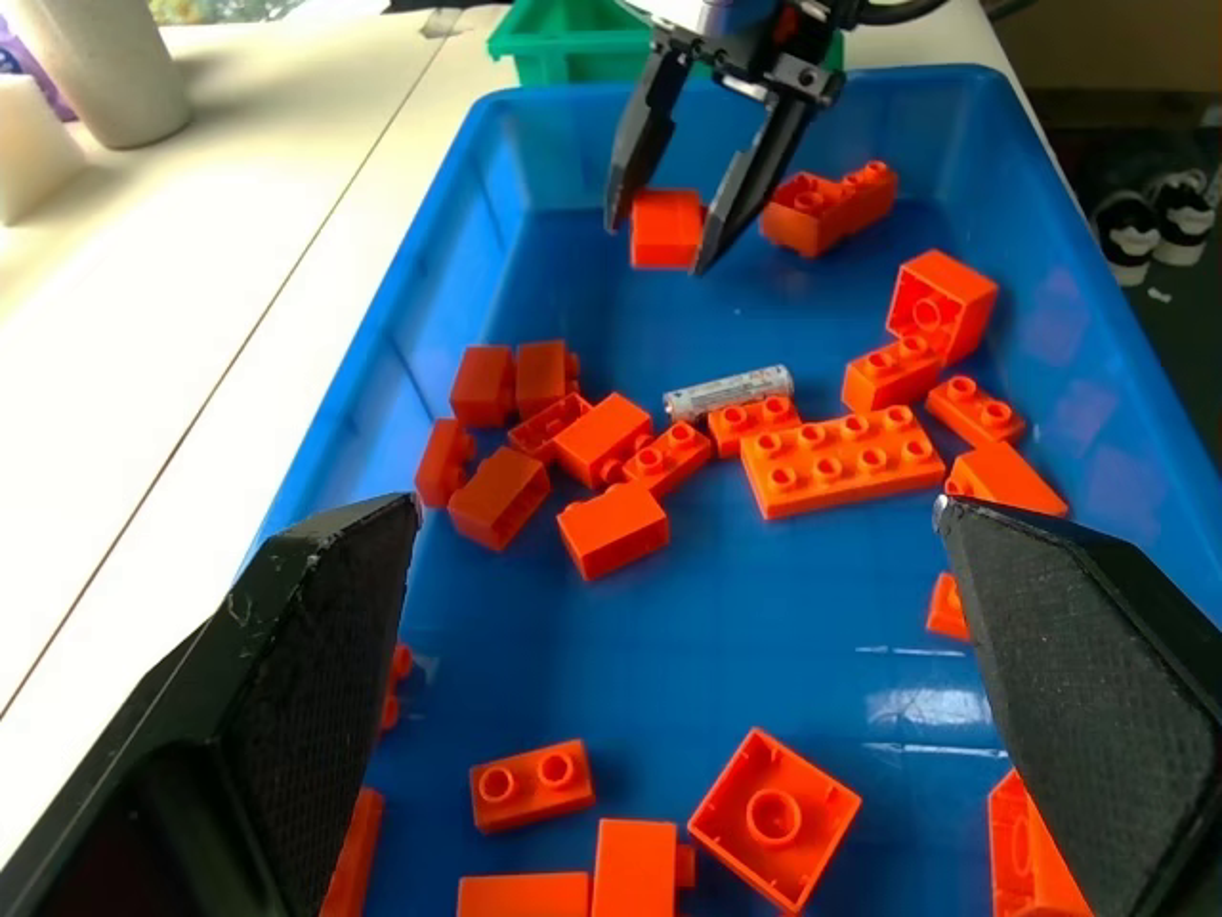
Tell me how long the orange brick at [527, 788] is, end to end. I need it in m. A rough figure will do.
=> 0.03
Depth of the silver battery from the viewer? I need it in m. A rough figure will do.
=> 0.26
